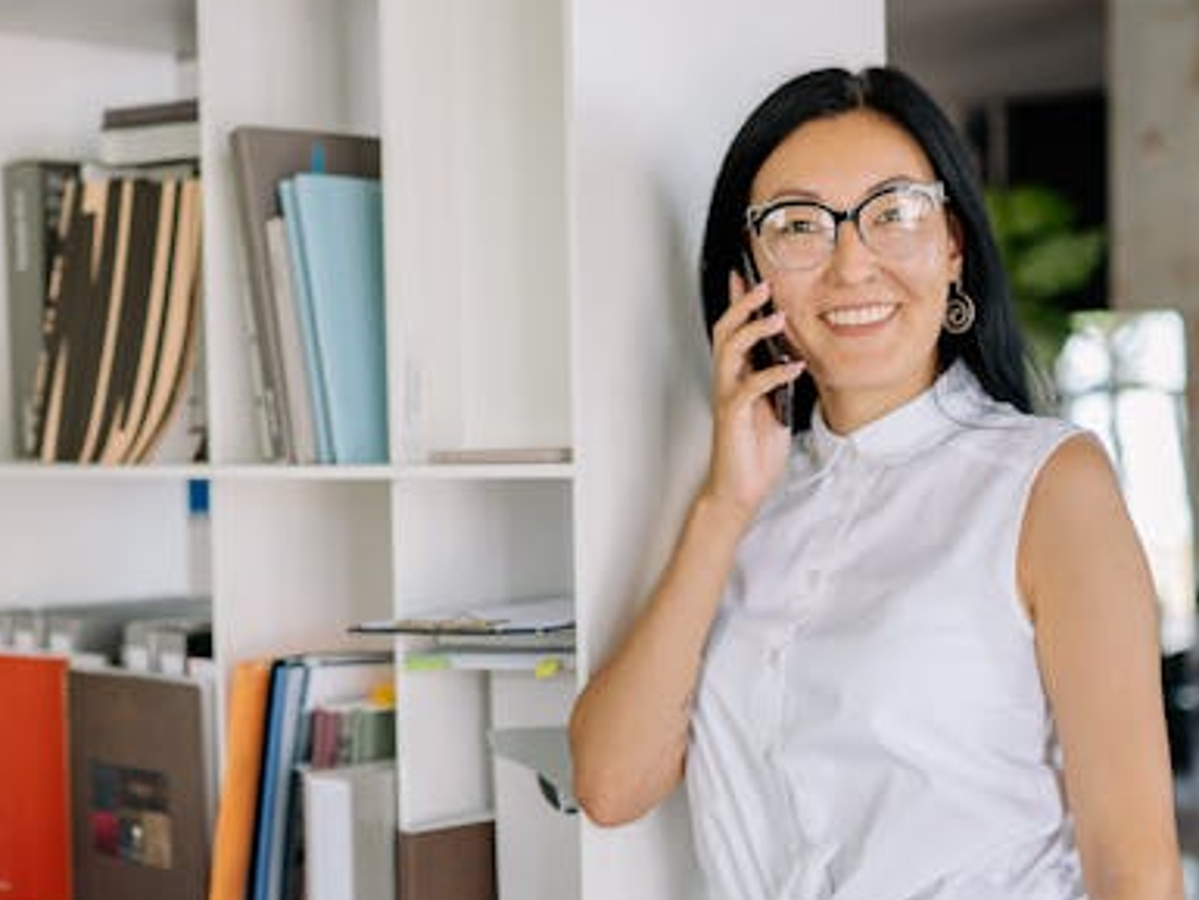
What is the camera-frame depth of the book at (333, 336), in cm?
240.8
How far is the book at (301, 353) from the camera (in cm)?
243.9
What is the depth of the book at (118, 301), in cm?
274.0
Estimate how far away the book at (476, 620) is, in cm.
227.9
